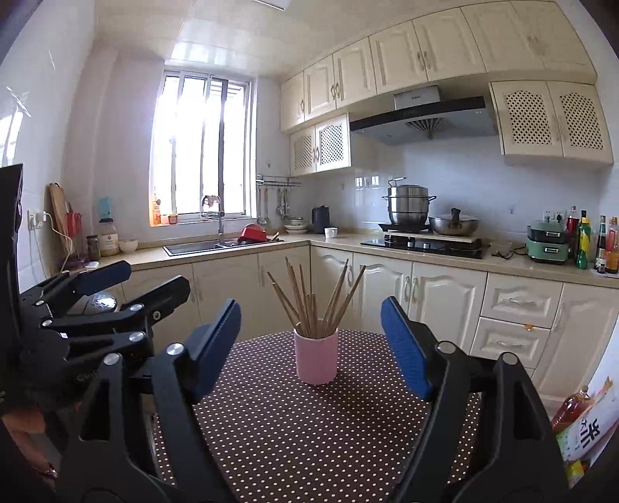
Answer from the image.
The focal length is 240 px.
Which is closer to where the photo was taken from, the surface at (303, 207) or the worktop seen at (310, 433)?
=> worktop seen at (310, 433)
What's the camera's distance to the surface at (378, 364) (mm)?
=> 440
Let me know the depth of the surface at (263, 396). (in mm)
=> 356
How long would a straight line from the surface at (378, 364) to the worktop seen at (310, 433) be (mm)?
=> 224
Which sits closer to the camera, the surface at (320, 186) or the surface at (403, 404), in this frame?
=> surface at (403, 404)
